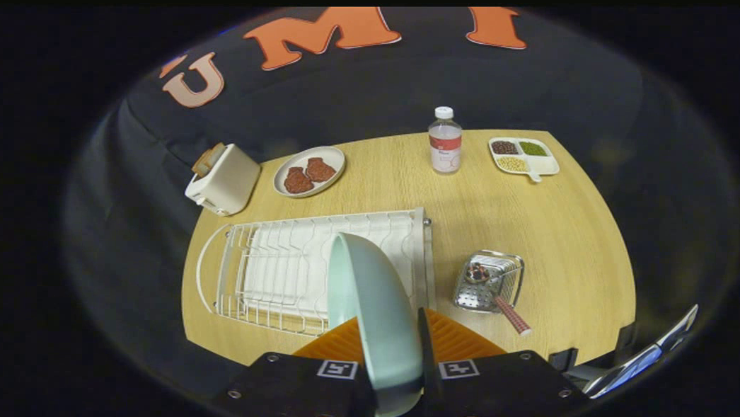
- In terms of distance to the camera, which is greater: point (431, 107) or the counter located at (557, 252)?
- Point (431, 107)
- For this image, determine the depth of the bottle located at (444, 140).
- 14.7 inches
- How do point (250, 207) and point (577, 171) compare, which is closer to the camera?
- Point (577, 171)
